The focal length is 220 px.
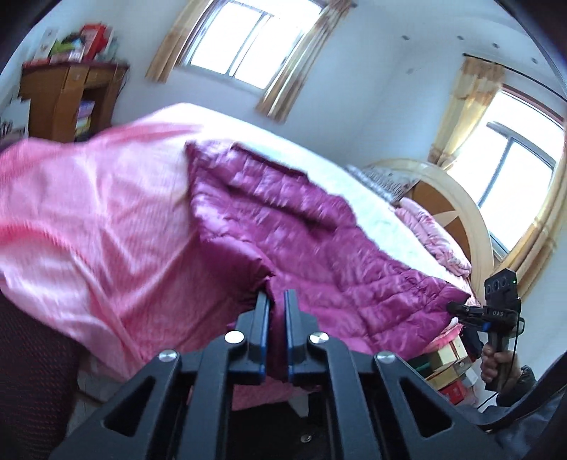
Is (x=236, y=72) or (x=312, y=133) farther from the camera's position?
(x=312, y=133)

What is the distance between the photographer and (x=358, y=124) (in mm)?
2333

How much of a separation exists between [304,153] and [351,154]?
137.8 cm

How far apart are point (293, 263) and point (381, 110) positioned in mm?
2741

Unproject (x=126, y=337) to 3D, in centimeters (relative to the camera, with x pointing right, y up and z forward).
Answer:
(-11.2, -7.2, 12.1)

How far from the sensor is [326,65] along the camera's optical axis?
1.807 meters

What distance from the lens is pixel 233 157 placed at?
39.4cm

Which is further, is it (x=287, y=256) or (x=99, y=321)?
(x=287, y=256)

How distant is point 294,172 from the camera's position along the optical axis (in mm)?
493

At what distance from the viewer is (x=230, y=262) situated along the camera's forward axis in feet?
0.467

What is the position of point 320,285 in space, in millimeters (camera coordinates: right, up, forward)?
(57, -57, 273)

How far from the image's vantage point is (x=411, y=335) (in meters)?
0.208

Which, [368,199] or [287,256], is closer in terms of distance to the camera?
[287,256]

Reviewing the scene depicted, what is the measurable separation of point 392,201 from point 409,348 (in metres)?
1.477

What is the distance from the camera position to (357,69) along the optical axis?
1.860m

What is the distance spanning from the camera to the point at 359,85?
199.9cm

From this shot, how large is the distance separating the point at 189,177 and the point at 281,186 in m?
0.175
